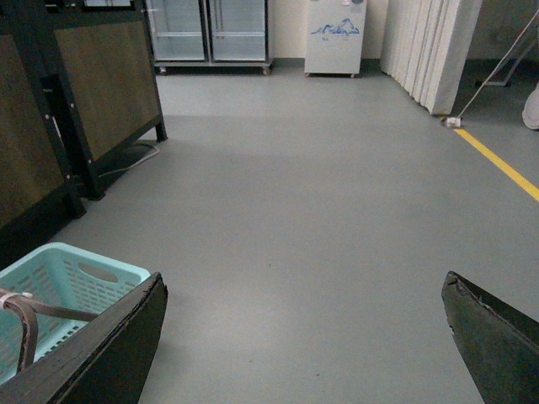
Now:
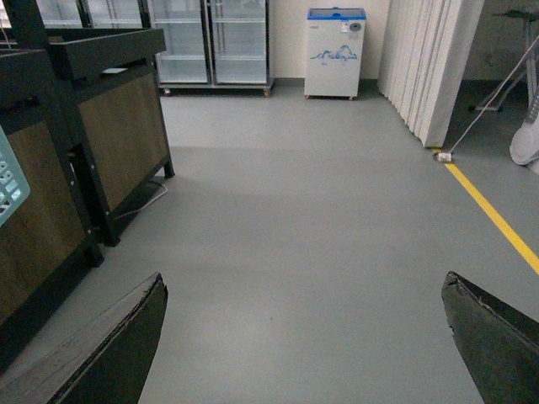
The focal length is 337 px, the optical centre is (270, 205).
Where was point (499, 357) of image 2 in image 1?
on the gripper
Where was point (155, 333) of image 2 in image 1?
on the gripper
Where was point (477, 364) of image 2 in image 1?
on the gripper
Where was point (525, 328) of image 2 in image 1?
on the gripper
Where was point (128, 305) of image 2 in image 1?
on the gripper
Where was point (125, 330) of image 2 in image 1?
on the gripper
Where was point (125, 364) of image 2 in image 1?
on the gripper
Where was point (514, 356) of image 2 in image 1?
on the gripper
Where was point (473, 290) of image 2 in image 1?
on the gripper
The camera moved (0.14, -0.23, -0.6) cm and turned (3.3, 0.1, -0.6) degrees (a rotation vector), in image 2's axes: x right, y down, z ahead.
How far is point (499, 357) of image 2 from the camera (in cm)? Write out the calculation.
Match in image 1: it moves with the camera, so can't triangulate
Depth by eye ≈ 7.6 cm
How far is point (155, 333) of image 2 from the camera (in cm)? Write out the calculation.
Match in image 1: it moves with the camera, so can't triangulate
Depth by eye ≈ 9.1 cm
